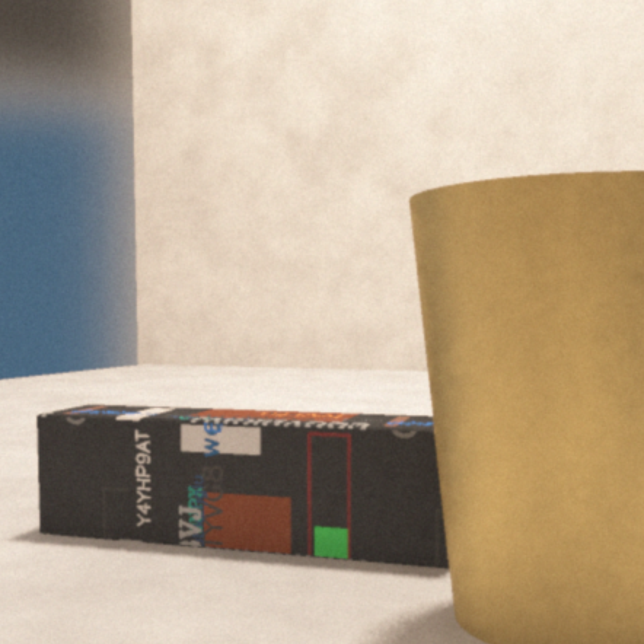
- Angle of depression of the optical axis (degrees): 1 degree
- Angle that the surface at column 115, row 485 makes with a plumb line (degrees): 0 degrees
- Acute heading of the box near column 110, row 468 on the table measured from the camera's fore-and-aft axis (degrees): 73 degrees
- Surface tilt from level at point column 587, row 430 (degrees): 83 degrees
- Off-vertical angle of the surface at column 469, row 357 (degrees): 7 degrees
